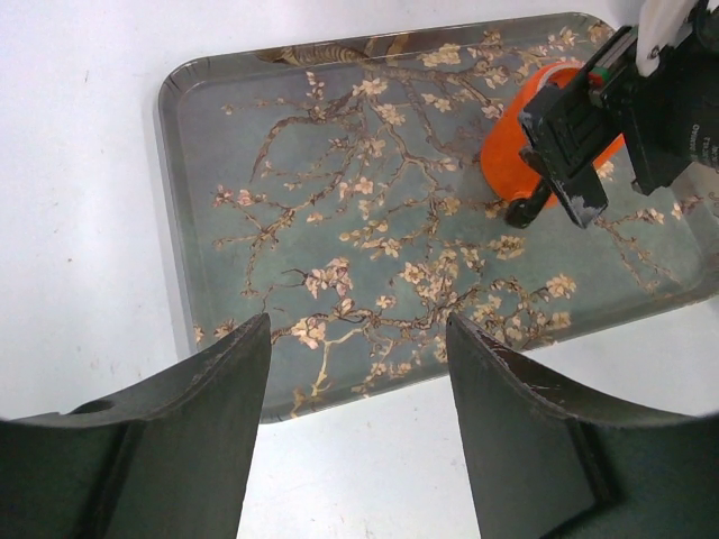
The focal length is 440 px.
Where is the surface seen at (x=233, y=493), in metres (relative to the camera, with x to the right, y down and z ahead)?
(-0.032, 0.055, 0.108)

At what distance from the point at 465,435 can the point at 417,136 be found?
0.313 metres

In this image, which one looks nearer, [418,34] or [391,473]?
[391,473]

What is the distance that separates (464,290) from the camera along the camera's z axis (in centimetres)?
35.3

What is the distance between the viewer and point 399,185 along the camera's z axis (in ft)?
1.221

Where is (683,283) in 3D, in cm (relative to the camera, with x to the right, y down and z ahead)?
(28.0, 1.0, 38.0)

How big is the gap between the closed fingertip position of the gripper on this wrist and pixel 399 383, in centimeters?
18.5

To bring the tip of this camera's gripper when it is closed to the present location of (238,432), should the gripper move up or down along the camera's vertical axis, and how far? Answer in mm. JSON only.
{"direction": "down", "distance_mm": 24}

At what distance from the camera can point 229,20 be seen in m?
0.410

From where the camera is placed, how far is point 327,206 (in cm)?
36.0

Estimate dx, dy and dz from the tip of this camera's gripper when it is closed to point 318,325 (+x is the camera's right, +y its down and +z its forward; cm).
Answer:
(-3.2, 2.2, 18.3)

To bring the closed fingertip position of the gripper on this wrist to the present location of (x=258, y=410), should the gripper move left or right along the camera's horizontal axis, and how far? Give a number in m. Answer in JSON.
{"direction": "left", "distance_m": 0.030}

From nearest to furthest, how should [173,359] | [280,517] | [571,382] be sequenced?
[571,382] < [280,517] < [173,359]

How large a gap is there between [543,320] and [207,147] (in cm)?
31.1

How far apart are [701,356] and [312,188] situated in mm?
355

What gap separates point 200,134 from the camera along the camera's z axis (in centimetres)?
36.8

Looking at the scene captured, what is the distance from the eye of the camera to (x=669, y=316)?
0.372 meters

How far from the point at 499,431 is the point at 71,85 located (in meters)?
0.438

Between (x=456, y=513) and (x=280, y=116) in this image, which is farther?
(x=280, y=116)

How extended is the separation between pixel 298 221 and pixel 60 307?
185mm

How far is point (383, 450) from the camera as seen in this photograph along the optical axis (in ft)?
1.033

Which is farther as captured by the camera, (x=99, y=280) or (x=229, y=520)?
(x=99, y=280)

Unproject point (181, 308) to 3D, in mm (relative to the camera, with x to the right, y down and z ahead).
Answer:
(-136, 27, 327)

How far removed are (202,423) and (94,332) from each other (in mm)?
278

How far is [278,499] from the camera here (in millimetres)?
297

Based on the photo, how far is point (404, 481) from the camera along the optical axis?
310mm

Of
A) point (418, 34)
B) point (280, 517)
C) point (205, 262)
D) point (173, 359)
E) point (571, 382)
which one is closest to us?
point (571, 382)
